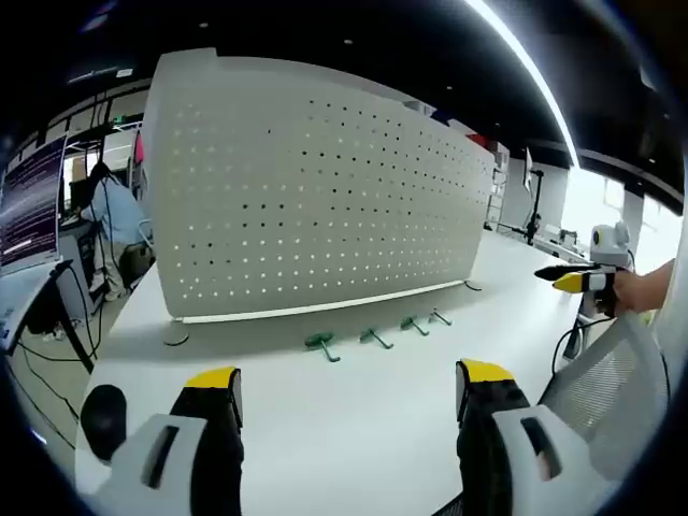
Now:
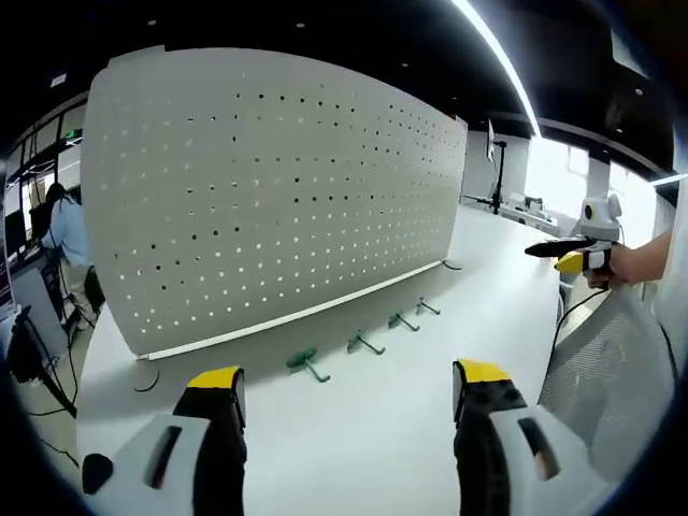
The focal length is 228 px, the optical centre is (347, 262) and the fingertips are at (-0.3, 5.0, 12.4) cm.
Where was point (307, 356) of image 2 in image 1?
[323, 338]
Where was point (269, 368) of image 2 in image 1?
[286, 344]
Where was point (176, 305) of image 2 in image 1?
[218, 279]
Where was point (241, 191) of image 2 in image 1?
[287, 194]
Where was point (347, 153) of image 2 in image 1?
[382, 172]
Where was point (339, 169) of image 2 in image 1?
[373, 185]
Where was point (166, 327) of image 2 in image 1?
[205, 296]
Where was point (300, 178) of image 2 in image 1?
[337, 190]
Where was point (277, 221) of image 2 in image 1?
[315, 223]
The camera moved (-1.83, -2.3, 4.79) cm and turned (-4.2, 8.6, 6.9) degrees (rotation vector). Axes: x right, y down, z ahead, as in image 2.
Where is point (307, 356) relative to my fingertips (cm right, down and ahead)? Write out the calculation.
Match in image 1: (323, 338)
Lens distortion: too large to triangulate
Depth by eye ≈ 26.3 cm
Right of the camera ≈ -5.0 cm
Down from the camera ≈ 11.6 cm
From the fingertips = (right, down, depth) − fingertips = (-5.0, 11.6, 26.3) − (-0.3, 5.0, 12.4) = (-4.7, 6.6, 13.9) cm
Would closing now pinch that exact spot? no
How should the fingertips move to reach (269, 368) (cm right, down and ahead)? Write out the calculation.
Match in image 1: (286, 344)
Lens distortion: too large to triangulate
Depth by eye ≈ 24.8 cm
Right of the camera ≈ -9.6 cm
Down from the camera ≈ 13.0 cm
From the fingertips = (right, down, depth) − fingertips = (-9.6, 13.0, 24.8) − (-0.3, 5.0, 12.4) = (-9.3, 8.0, 12.4) cm
Would closing now pinch that exact spot? no
